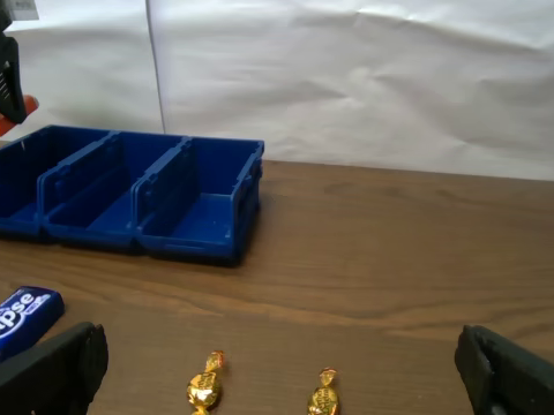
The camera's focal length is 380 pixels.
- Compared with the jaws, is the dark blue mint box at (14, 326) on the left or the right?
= left
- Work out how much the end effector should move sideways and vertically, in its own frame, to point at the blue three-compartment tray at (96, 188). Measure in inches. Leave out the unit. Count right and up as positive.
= [-9.1, -4.5]
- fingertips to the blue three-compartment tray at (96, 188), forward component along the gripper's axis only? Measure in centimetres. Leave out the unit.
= 32.9
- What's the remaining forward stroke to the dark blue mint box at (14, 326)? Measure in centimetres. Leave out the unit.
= 12.9
